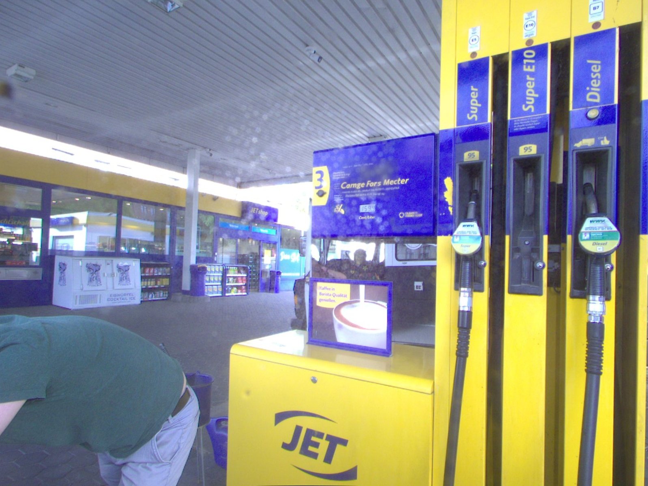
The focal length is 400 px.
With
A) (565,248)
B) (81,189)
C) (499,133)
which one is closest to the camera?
(565,248)

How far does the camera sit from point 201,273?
39.2 feet

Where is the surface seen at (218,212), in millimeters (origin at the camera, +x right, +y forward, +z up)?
(-3850, 14273, 1053)

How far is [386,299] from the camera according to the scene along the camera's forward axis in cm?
563

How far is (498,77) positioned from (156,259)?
12.3m

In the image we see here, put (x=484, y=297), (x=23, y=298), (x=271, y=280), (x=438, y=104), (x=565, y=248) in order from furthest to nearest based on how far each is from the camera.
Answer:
(x=271, y=280), (x=23, y=298), (x=484, y=297), (x=438, y=104), (x=565, y=248)

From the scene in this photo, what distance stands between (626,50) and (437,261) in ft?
2.46

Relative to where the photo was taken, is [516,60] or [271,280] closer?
[516,60]

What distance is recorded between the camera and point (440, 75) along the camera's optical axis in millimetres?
1190

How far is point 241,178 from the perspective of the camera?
16.5m

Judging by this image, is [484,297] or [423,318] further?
[423,318]

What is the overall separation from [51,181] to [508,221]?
11.0 m

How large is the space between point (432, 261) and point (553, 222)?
1.23ft

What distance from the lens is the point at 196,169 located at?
485 inches

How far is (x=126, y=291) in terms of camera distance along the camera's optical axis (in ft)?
33.6

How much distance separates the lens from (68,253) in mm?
9865

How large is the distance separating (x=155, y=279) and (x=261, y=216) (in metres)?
5.43

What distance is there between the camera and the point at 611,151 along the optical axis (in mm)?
1091

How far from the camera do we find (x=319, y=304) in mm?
5327

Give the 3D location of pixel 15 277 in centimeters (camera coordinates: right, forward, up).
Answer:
(-711, 884, -77)

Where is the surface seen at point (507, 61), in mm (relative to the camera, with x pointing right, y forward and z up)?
(515, 1158, 491)

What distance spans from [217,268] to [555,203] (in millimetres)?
13236
